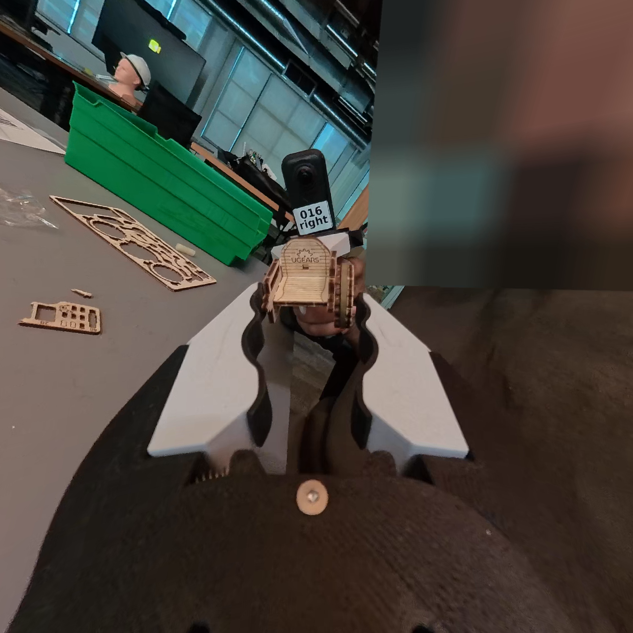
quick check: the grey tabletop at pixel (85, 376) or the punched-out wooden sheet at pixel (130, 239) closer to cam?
The grey tabletop is closer.
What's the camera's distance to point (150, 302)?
The depth is 248 millimeters.
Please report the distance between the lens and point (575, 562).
About 46 millimeters from the camera.
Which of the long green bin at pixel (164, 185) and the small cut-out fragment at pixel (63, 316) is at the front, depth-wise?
Looks like the small cut-out fragment.
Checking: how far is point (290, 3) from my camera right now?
Point (290, 3) sits about 3409 millimeters away.
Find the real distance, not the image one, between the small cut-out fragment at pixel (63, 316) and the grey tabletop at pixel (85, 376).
About 53 millimeters apart.
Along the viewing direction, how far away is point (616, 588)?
Close to 115 millimeters.
